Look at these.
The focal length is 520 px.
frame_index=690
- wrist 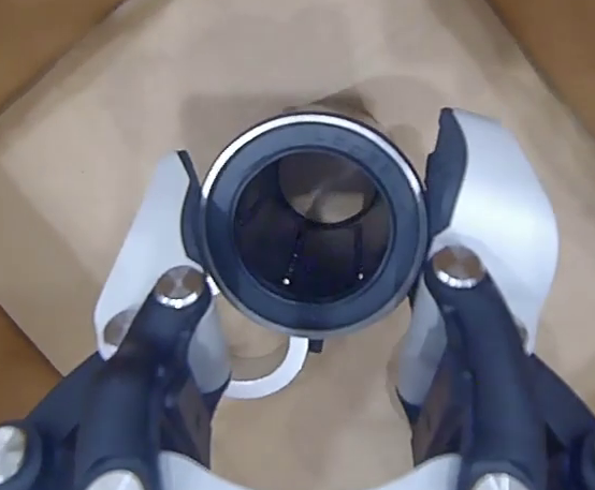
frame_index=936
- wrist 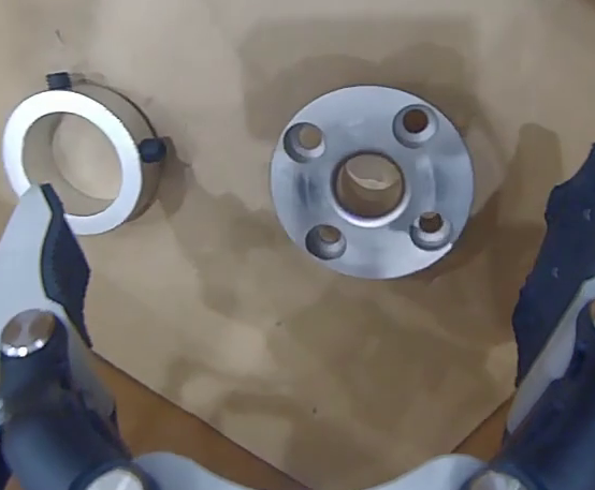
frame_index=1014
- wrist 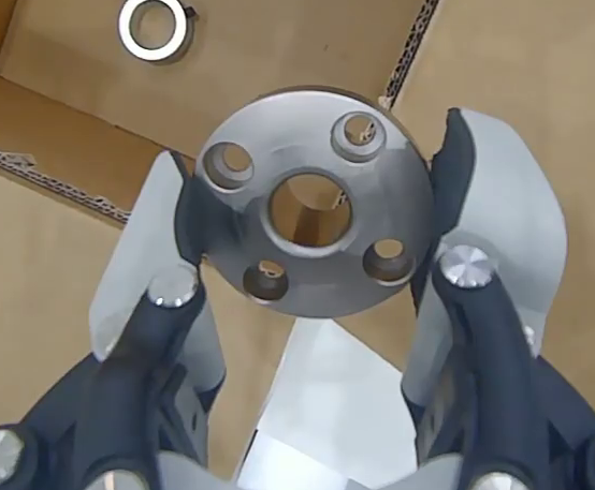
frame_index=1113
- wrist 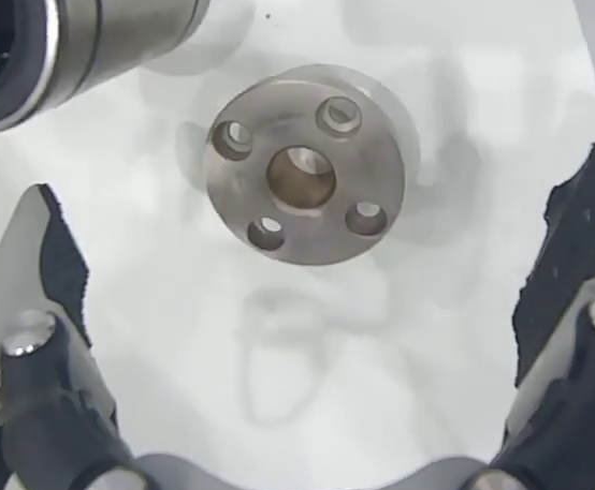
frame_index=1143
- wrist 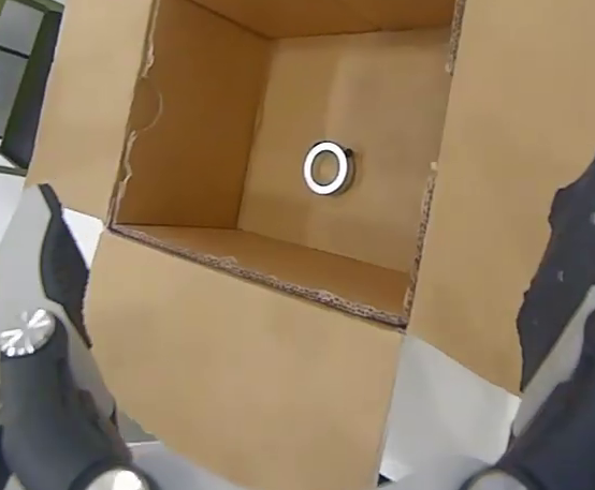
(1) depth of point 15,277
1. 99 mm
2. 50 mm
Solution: 1. 99 mm
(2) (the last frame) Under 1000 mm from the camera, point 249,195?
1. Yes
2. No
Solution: 1. Yes
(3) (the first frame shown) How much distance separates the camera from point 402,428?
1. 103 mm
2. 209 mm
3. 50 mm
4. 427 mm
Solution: 2. 209 mm
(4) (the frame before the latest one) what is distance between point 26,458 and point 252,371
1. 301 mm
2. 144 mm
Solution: 2. 144 mm
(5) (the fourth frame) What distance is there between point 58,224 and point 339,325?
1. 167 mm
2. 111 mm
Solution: 2. 111 mm
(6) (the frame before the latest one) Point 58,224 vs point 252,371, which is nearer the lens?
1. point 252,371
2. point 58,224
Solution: 2. point 58,224
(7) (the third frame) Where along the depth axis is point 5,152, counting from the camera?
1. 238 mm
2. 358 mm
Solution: 1. 238 mm
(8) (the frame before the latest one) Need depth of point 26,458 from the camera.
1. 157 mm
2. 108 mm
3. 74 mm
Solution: 3. 74 mm
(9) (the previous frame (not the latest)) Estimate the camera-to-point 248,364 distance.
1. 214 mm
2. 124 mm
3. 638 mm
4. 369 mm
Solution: 1. 214 mm
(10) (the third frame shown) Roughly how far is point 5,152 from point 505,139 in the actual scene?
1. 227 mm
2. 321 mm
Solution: 1. 227 mm
